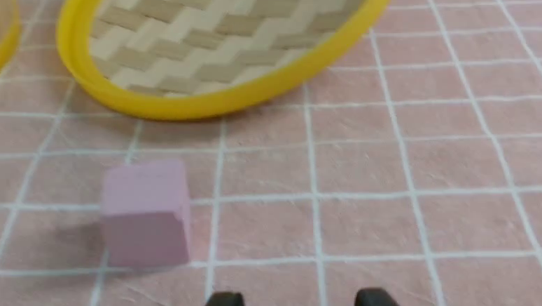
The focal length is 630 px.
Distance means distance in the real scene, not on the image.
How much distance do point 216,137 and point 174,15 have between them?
0.402 feet

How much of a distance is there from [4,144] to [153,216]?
0.459 feet

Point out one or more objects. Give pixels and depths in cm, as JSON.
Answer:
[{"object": "pink cube", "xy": [146, 213], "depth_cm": 25.4}]

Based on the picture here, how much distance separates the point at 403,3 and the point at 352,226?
0.728ft

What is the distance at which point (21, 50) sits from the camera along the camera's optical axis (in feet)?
1.42

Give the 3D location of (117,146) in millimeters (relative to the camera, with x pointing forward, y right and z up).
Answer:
(343, -83, 4)

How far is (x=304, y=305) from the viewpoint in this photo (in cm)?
25.5

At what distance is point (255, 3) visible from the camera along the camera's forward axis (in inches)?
16.14

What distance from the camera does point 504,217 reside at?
0.28m

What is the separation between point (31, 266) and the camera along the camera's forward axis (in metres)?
0.28

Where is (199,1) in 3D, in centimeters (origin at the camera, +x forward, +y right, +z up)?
(43.0, -4.8, 10.2)

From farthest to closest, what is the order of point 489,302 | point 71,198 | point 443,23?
point 443,23
point 71,198
point 489,302

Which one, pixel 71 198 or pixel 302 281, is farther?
pixel 71 198

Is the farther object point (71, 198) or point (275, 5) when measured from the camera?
point (275, 5)

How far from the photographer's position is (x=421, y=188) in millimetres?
303

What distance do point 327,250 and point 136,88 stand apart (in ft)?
0.54

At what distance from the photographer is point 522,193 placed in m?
0.30

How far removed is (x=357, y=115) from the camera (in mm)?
352
